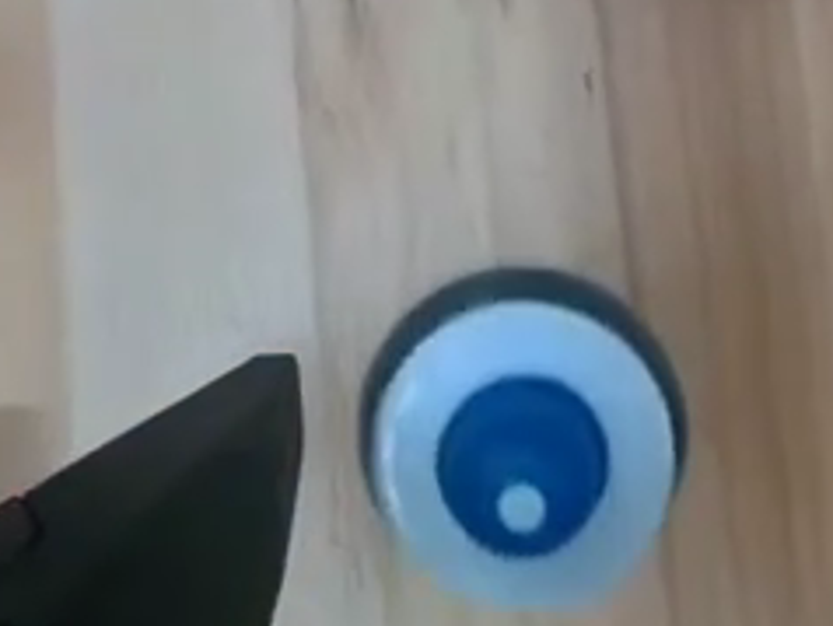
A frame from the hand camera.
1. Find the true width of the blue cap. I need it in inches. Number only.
0.6
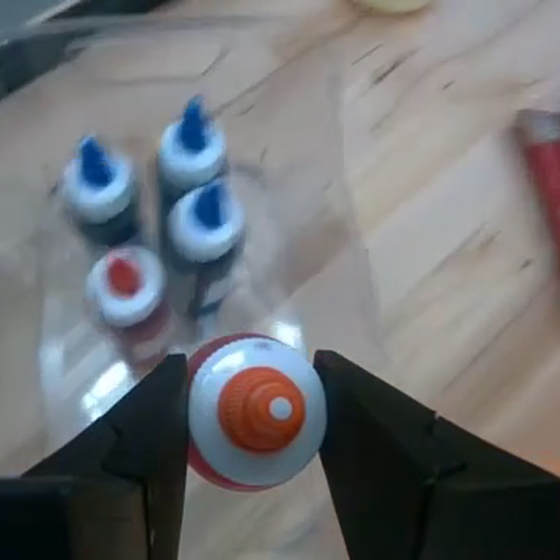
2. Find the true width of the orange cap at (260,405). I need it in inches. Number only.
0.6
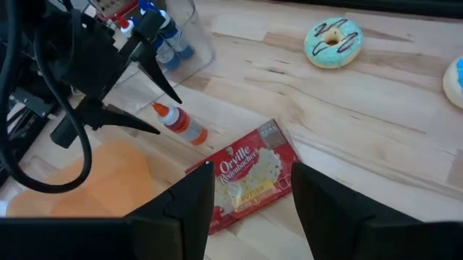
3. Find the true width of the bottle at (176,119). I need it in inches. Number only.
1.2
